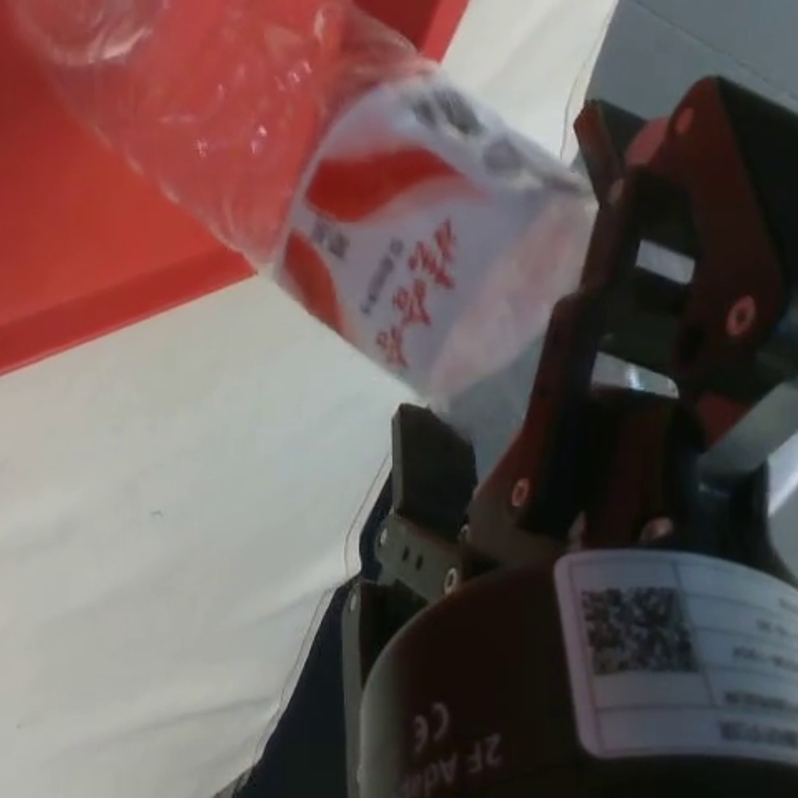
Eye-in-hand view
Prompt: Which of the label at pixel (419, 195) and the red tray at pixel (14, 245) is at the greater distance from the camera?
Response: The red tray.

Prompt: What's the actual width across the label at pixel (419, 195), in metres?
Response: 0.060 metres.

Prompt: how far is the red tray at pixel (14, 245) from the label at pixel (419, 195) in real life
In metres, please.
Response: 0.171 metres.

